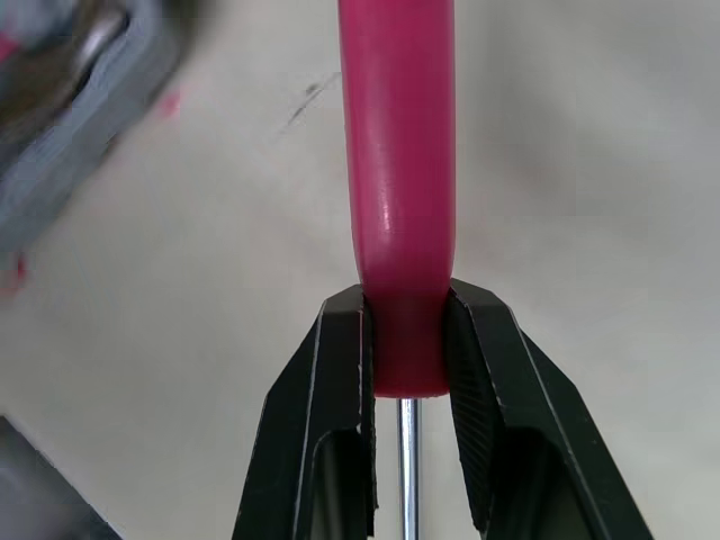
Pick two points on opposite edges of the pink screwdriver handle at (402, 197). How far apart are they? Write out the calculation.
Actual size ≈ 2.0 cm
Edges: (351, 198), (455, 197)
Apparent size = √((455 − 351)² + (198 − 197)²) = 104 px
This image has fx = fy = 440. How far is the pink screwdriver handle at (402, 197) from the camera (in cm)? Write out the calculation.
Distance from the camera = focal length × actual size ÷ apparent size = 440 × 2.0 ÷ 104 = 8.5 cm
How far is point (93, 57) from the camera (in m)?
0.135
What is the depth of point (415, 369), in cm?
8.8
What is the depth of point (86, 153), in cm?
14.2
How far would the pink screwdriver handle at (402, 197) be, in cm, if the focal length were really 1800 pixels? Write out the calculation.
Distance from the camera = focal length × actual size ÷ apparent size = 1800 × 2.0 ÷ 104 = 34.6 cm
